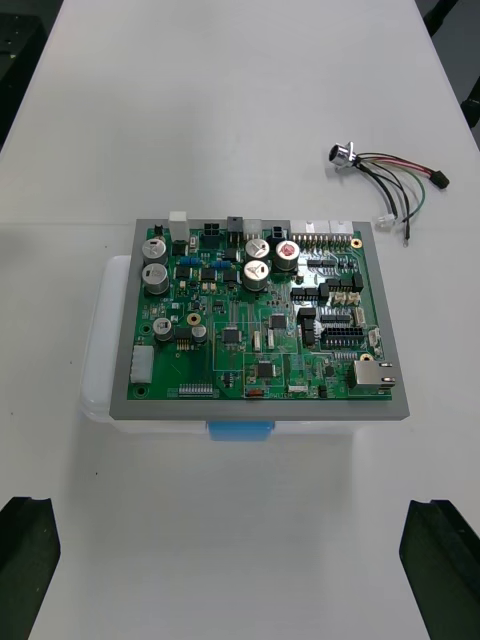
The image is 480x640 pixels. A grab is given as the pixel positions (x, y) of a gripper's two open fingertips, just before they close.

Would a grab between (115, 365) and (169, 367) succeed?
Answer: Yes

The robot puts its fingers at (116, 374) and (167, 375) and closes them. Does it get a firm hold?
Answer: Yes

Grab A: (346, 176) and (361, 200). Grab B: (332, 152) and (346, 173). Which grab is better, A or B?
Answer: B

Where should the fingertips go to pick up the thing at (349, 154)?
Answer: [[332, 143], [366, 175]]

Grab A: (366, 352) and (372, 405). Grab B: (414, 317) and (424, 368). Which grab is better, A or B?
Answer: A

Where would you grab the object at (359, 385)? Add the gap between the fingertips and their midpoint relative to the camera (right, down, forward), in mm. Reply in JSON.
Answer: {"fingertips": [[365, 351], [372, 407]], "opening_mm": 39, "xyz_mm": [88, 38, 258]}

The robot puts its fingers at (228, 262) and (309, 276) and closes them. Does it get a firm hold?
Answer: Yes

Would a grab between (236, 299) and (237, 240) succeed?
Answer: No

